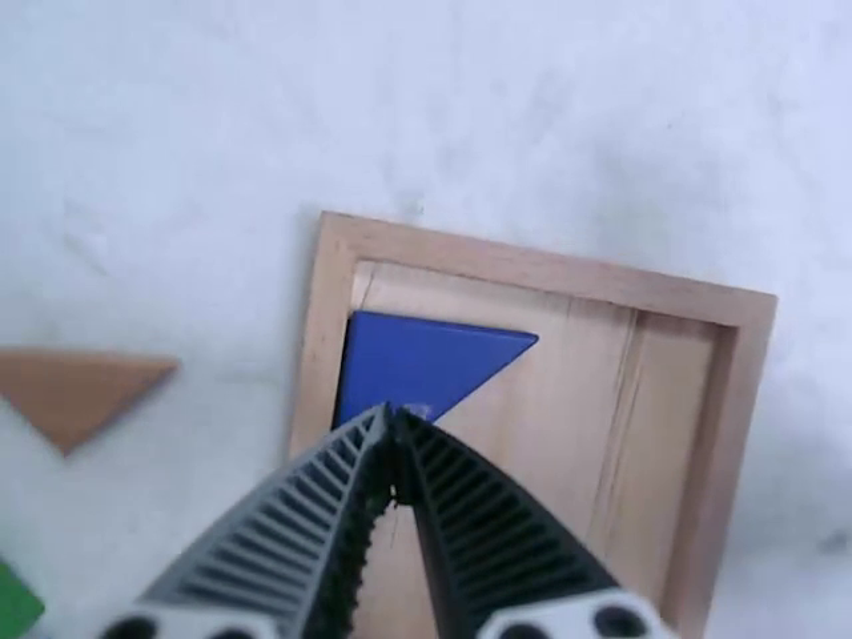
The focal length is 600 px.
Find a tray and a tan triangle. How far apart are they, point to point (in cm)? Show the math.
Tray: at (533, 266), depth: about 15.1 cm
Tan triangle: at (72, 389), depth: about 14.3 cm
Offset across the image: about 11.4 cm
Depth offset = 15.1 - 14.3 = 0.8 cm
Total distance = sqrt(offset across the image^2 + depth offset^2) = sqrt(11.4^2 + 0.8^2) = 11.4 cm
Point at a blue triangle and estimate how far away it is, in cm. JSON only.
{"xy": [421, 361], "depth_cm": 15.1}
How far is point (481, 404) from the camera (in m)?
0.16
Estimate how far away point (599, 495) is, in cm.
16.2
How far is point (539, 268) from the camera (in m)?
0.15
